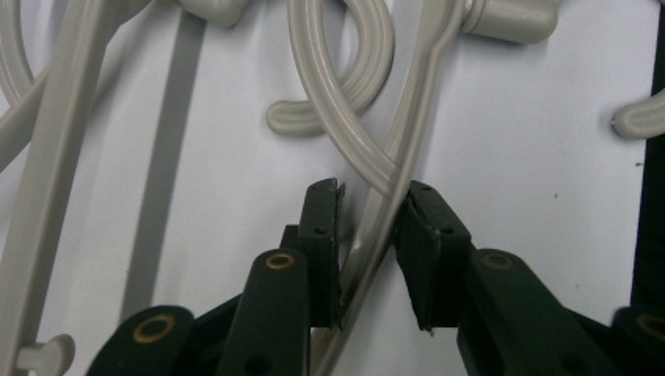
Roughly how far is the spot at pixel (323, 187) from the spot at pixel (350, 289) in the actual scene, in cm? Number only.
2.8

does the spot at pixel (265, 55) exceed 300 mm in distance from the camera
nope

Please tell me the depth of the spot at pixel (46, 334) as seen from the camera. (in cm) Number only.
11.7

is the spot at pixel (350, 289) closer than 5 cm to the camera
nope

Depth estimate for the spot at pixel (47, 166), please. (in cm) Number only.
8.2

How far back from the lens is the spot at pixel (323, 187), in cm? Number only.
9.1

